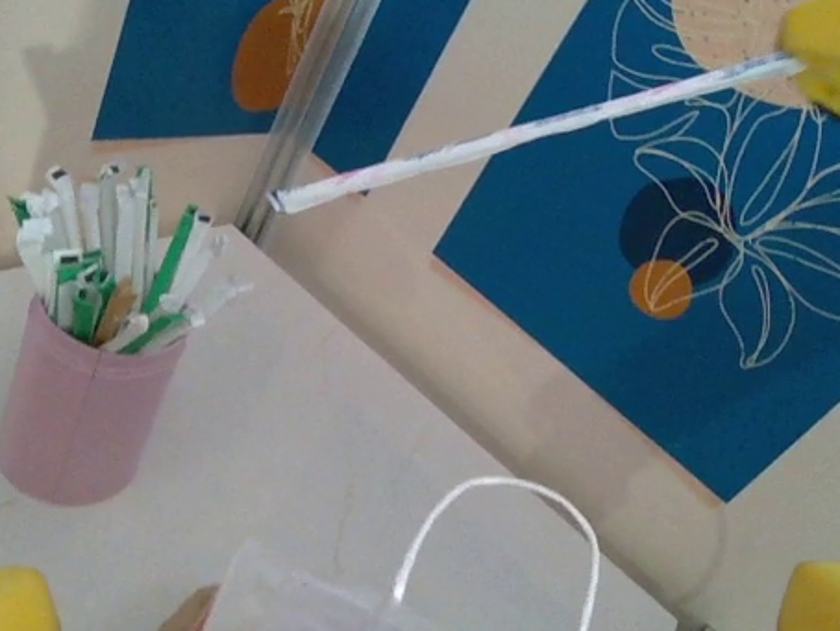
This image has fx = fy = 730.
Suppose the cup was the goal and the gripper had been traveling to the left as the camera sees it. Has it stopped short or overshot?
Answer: stopped short
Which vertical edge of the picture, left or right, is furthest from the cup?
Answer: right
